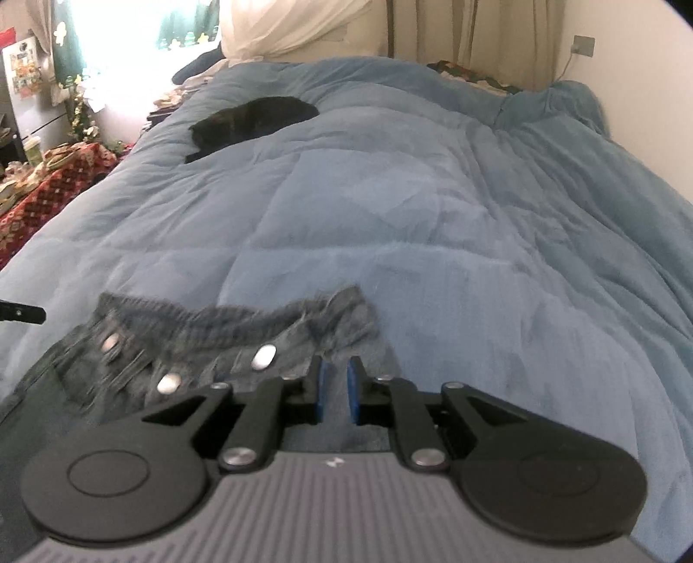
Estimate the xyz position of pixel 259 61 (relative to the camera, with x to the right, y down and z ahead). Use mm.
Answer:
(-360, -1062, 1214)

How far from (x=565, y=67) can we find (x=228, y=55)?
1.61 m

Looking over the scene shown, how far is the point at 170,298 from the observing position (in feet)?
1.05

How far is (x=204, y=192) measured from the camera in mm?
523

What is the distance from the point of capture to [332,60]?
1026 mm

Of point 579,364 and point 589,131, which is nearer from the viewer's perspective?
point 579,364

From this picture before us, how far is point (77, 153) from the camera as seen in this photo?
102.3 centimetres

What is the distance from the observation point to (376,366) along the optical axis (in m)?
0.22

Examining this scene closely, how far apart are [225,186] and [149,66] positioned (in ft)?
5.71

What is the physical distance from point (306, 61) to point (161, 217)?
1.24m

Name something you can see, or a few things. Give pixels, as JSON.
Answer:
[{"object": "red patterned cloth", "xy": [48, 195]}]

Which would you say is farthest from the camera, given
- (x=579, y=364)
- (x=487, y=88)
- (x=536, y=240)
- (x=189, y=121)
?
(x=487, y=88)

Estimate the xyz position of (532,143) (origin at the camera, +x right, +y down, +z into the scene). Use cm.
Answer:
(59.7, -43.7, 77.3)

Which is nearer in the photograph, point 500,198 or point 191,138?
point 500,198

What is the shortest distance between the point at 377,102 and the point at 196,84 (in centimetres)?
113.5

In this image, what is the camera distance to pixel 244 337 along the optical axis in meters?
0.26

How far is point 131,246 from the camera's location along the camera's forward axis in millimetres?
423

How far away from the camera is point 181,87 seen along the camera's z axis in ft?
4.55
